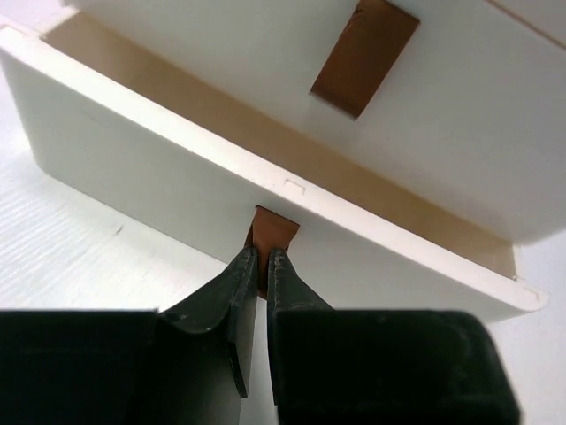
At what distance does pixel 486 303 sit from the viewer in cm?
16.3

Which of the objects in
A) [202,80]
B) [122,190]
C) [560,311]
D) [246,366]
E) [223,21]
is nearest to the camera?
[246,366]

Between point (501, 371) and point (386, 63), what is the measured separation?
0.105 metres

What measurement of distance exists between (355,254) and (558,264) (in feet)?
0.827

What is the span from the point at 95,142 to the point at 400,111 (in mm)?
131

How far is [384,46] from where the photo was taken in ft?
0.363

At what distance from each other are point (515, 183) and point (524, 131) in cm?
2.8

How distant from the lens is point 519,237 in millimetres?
172

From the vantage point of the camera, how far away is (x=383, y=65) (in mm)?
113

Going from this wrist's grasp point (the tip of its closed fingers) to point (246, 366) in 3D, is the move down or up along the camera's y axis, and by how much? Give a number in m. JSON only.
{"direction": "down", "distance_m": 0.027}

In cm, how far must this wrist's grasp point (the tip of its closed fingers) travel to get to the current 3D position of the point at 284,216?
1.9

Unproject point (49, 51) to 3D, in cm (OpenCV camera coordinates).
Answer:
(-9.1, -6.6, 13.8)

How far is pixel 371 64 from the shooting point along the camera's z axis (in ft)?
0.374

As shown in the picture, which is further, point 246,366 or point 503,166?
point 503,166

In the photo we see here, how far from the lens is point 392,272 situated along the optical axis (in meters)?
0.162

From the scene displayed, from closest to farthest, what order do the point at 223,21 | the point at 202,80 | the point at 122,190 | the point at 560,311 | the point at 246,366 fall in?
1. the point at 246,366
2. the point at 223,21
3. the point at 202,80
4. the point at 122,190
5. the point at 560,311

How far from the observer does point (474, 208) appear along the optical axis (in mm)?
163

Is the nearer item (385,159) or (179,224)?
(385,159)

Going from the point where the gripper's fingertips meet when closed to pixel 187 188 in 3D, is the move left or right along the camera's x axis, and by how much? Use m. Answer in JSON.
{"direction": "left", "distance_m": 0.035}

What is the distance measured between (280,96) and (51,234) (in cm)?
12.8

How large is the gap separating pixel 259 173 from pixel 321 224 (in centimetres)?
3.4

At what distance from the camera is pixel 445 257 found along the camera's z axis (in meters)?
0.157

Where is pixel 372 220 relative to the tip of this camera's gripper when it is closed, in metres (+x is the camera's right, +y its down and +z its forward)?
(0.047, -0.015, 0.002)

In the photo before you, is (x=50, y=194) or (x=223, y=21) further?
(x=50, y=194)

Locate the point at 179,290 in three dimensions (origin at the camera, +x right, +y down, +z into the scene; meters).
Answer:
(-0.049, 0.038, 0.177)

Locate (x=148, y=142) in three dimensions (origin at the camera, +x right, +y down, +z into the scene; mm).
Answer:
(-53, -31, 143)

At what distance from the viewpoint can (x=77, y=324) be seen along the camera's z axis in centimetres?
3.3
